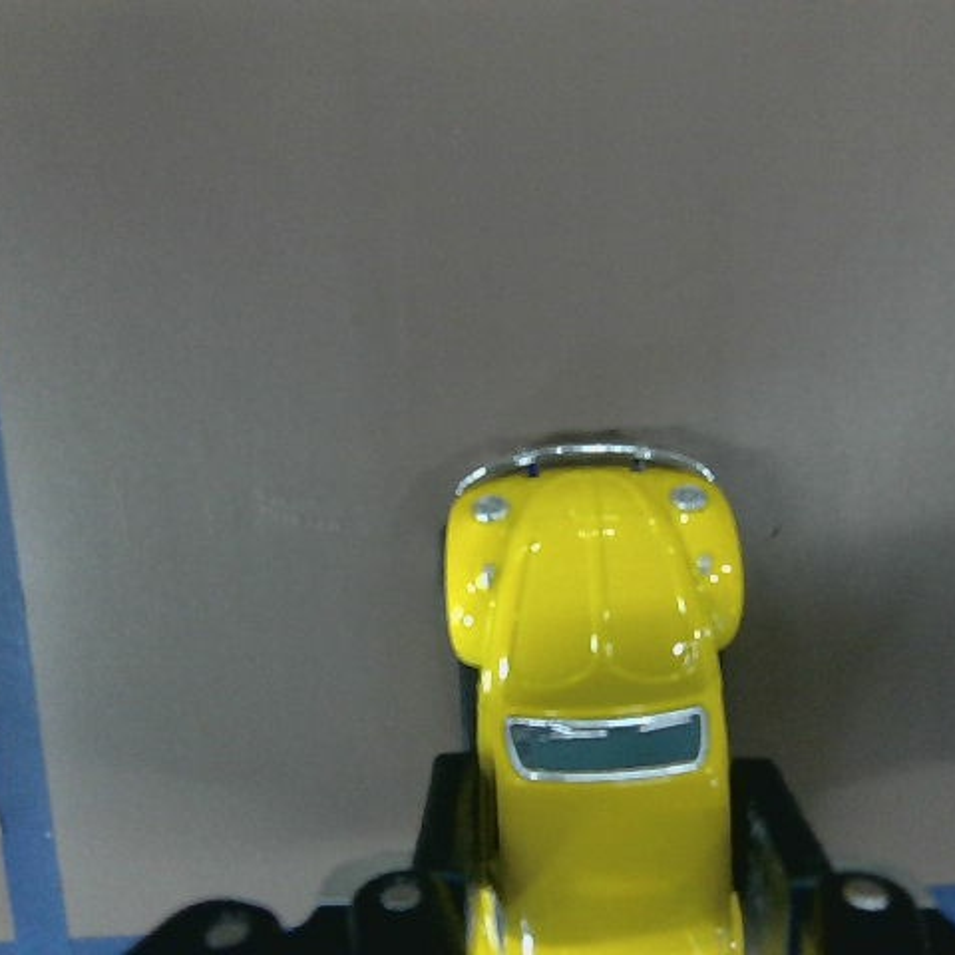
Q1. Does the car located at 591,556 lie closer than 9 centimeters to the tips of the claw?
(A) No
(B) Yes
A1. (B)

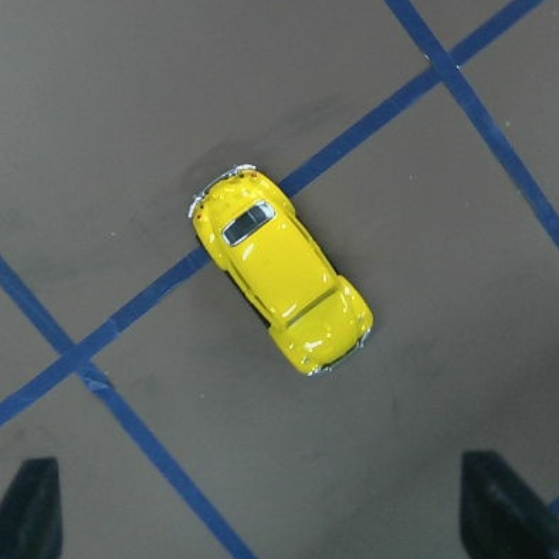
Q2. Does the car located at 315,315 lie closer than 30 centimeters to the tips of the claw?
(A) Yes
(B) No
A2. (A)

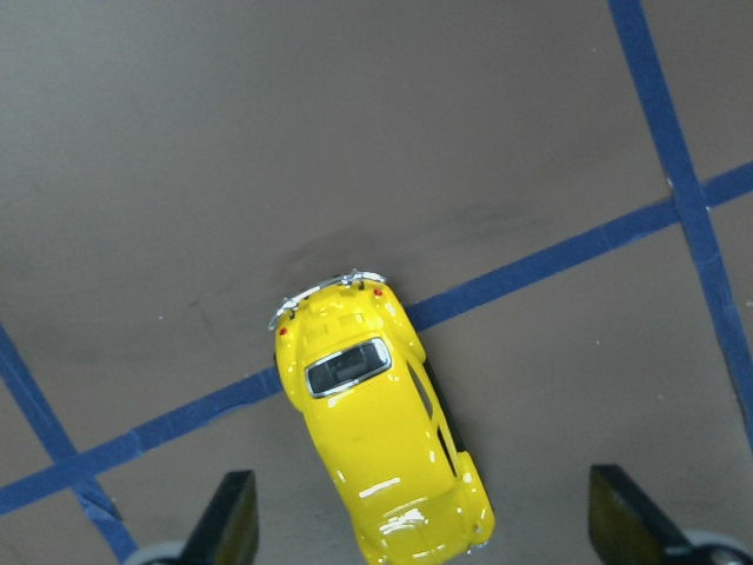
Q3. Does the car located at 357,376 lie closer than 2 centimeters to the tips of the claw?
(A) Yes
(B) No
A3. (B)

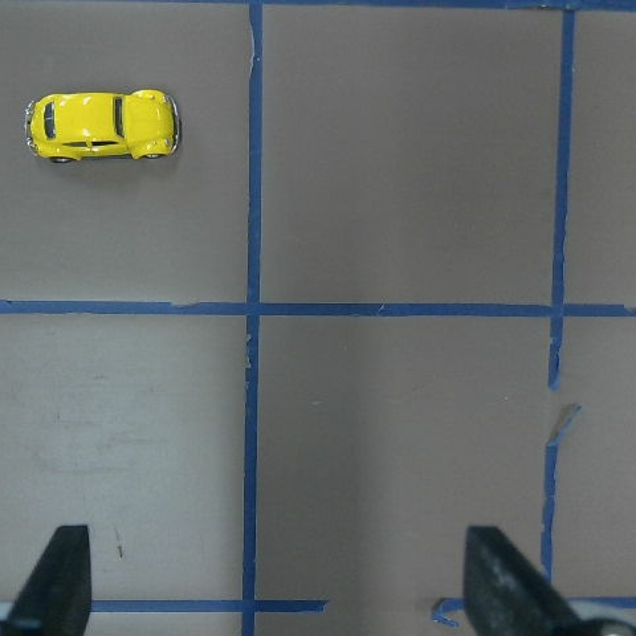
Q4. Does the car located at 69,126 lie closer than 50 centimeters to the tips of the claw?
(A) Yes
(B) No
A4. (A)

